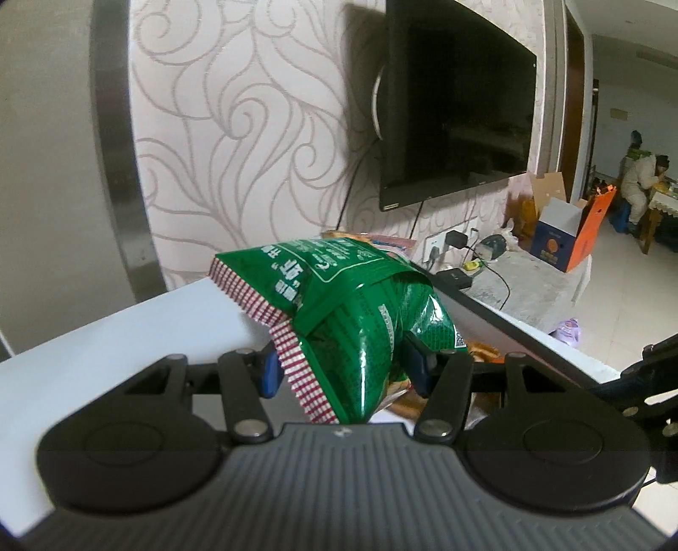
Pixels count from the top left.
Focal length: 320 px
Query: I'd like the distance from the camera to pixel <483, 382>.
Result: 0.087 metres.
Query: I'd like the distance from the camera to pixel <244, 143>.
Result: 0.496 metres.
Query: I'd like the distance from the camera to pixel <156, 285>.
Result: 0.423 metres.
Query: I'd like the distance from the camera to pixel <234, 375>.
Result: 0.083 metres.
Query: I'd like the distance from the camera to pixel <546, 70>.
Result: 1.221 metres.
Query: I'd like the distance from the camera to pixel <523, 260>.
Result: 1.195 metres.
